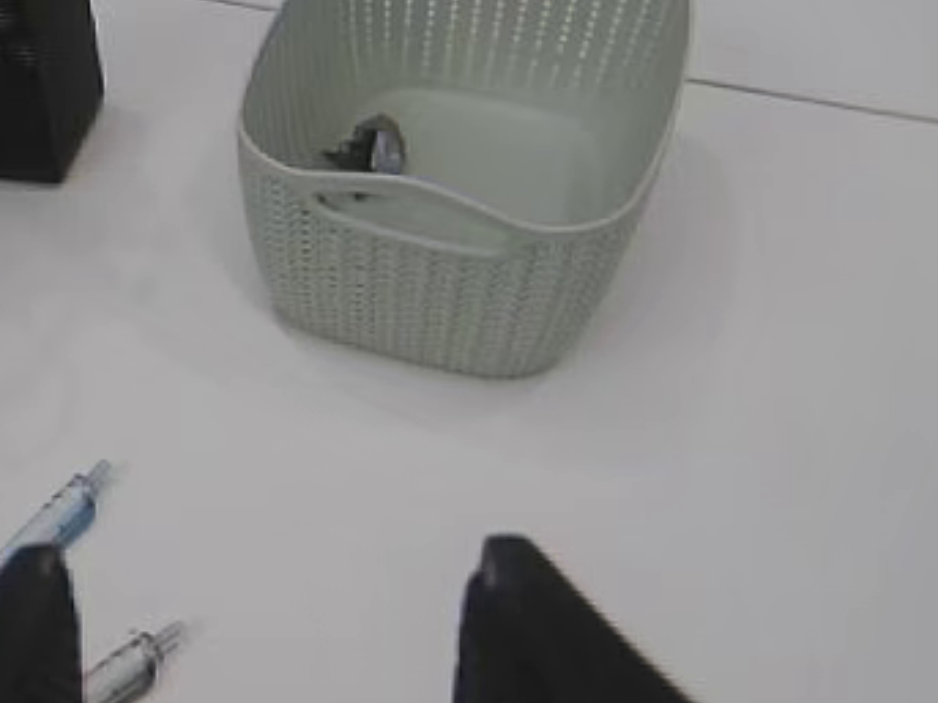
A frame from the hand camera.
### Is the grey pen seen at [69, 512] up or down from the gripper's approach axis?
Down.

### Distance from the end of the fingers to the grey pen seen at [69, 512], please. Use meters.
0.35m.

